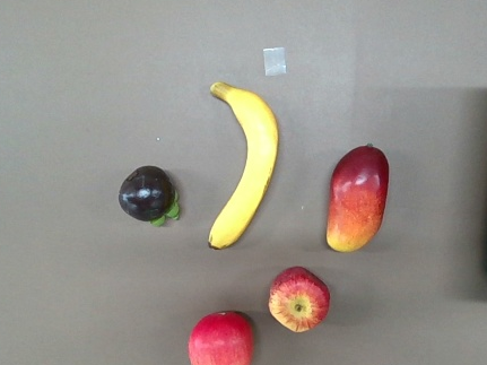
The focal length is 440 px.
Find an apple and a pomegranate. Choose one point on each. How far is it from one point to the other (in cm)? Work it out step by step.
Apple: at (298, 304), depth ≈ 48.3 cm
Pomegranate: at (220, 345), depth ≈ 48.9 cm
Difference across the image ≈ 9.9 cm
Depth difference = 48.9 - 48.3 = 0.6 cm
Total distance = √(difference across the image² + depth difference²) = √(9.9² + 0.6²) = 9.9 cm
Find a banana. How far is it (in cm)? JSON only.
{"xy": [255, 118], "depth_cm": 48.5}
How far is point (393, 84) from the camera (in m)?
0.500
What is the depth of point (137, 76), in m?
0.506
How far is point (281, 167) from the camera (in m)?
0.519
